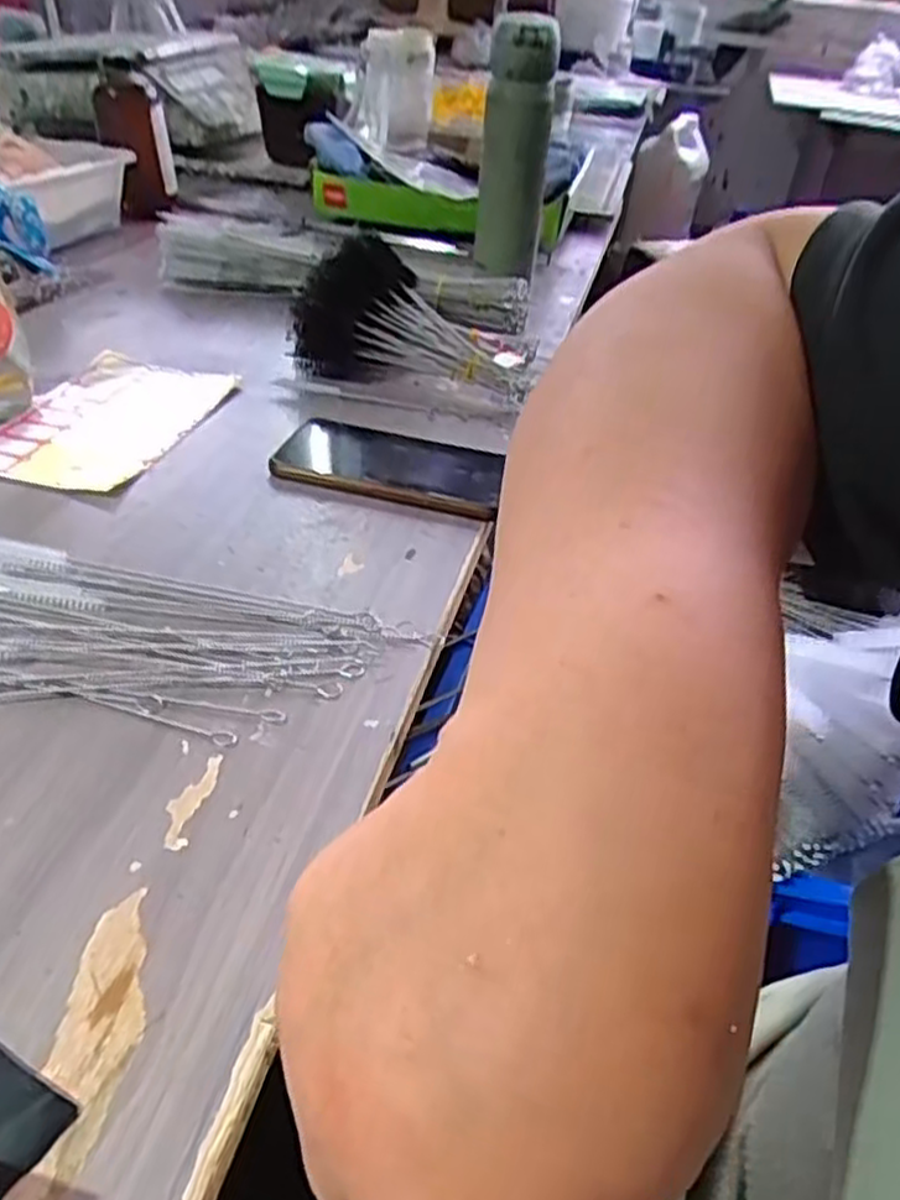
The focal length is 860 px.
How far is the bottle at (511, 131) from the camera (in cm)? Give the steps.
Edges: (528, 11), (498, 277)
Physical span ≈ 25.4 cm
Span in pixels = √((528 − 498)² + (277 − 11)²) = 268 px
Depth = focal length × physical span ÷ span in pixels = 860 × 25.4 ÷ 268 = 81.5 cm
